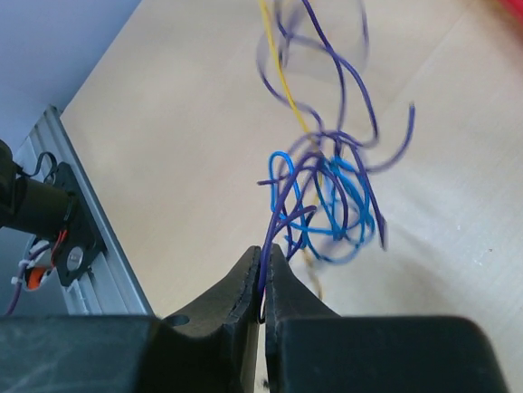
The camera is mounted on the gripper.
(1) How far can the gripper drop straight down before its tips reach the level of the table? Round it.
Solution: 10 cm
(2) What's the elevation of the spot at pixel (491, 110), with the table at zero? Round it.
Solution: 0 cm
